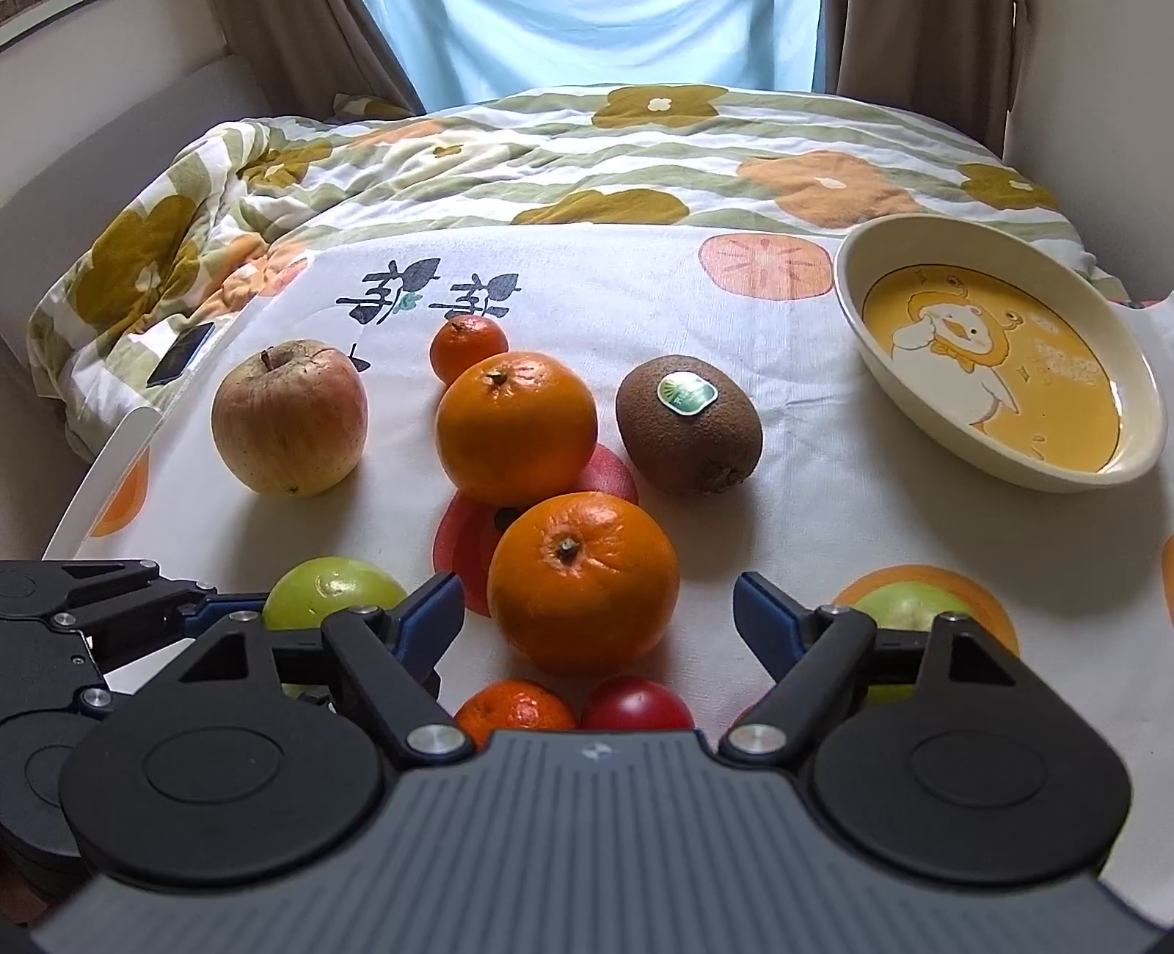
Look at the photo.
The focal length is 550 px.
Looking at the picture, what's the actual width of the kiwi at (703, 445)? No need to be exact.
5 centimeters, roughly.

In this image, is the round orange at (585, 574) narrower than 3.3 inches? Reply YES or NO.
YES.

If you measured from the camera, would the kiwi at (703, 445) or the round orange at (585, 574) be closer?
the round orange

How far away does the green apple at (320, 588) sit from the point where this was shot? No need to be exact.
The camera is 15 centimeters from the green apple at (320, 588).

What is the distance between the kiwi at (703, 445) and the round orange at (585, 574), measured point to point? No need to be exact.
Straight line: 6 centimeters.

